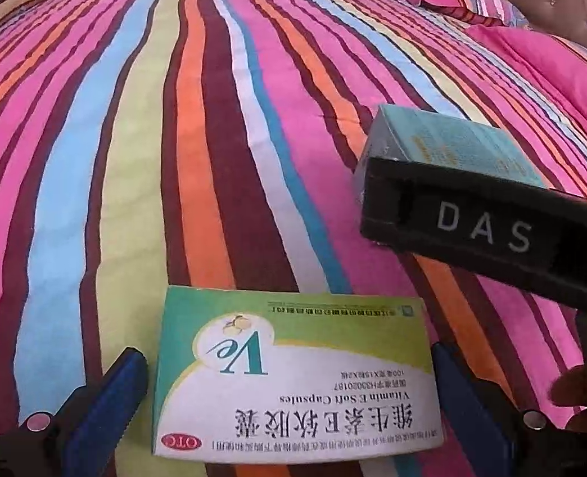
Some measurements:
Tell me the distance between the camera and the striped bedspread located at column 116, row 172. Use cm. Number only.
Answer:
15.5
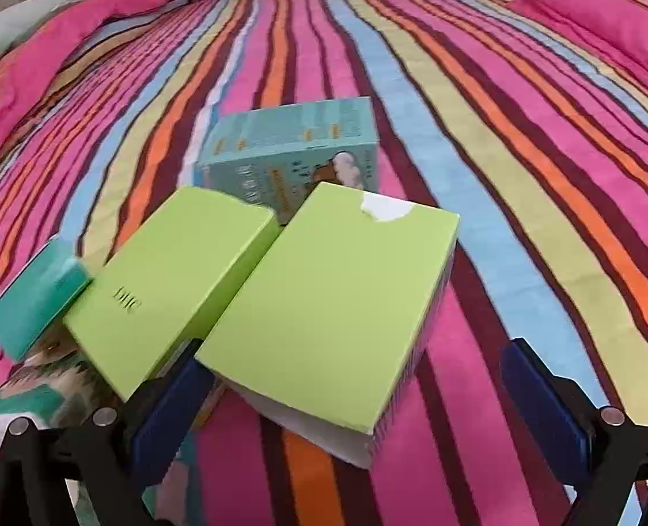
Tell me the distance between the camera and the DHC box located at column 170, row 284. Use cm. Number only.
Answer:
11.6
